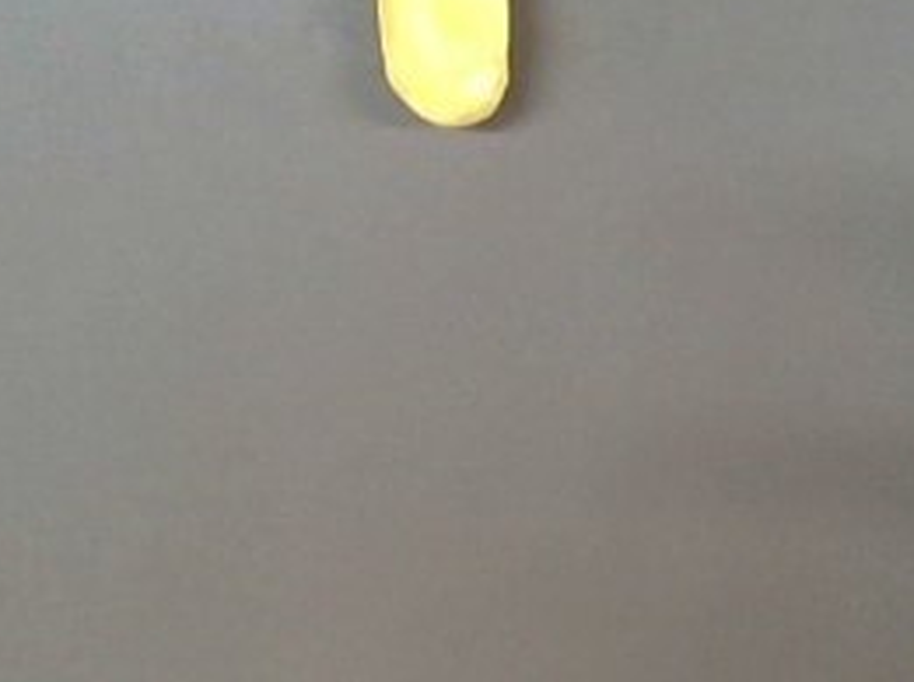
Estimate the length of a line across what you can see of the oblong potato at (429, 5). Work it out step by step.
True span ≈ 5.4 cm
Edge pixels: (376, 5), (513, 5)
Span in the image = 513 - 376 = 137 px
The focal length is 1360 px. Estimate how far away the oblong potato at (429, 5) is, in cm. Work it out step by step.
Depth = focal length · true span / span in the image = 1360 · 5.4 / 137 = 53.6 cm
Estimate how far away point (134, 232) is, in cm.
61.0
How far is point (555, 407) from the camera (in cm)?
62.0
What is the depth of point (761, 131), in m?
0.58
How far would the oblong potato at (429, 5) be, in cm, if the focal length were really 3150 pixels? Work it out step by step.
Depth = focal length · true span / span in the image = 3150 · 5.4 / 137 = 124.2 cm
